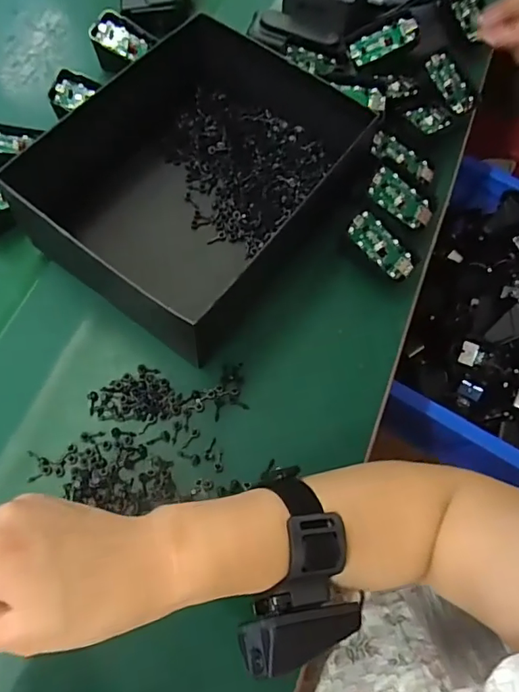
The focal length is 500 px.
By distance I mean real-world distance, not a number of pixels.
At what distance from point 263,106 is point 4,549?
0.399 m

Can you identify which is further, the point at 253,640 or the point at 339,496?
the point at 339,496

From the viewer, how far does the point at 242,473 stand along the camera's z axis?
14.49 inches

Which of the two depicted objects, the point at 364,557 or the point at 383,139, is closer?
the point at 364,557

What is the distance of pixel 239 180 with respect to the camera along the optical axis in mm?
443

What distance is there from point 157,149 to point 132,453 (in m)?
0.271

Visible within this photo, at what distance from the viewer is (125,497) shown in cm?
35.2

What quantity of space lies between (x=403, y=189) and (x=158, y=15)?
0.306m

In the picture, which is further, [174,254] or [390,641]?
[174,254]

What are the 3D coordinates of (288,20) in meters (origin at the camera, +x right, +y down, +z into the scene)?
(0.029, -0.327, 0.501)

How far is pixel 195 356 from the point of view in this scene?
1.286 ft

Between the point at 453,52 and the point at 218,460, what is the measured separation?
18.03 inches

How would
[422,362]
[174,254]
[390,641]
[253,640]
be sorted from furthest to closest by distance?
1. [422,362]
2. [174,254]
3. [390,641]
4. [253,640]

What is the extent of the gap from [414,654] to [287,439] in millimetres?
173

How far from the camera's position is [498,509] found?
11.34 inches

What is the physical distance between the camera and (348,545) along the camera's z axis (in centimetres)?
28.1

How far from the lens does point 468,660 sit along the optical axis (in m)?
0.340

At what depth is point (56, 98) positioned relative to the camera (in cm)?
44.2

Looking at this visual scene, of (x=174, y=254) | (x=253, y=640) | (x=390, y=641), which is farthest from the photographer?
(x=174, y=254)

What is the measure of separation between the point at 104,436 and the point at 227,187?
0.774ft

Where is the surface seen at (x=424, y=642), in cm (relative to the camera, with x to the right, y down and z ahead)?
(11.9, 21.3, 36.3)

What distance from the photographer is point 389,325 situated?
1.381 ft

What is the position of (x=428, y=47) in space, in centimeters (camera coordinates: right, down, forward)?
(16.4, -29.0, 48.5)
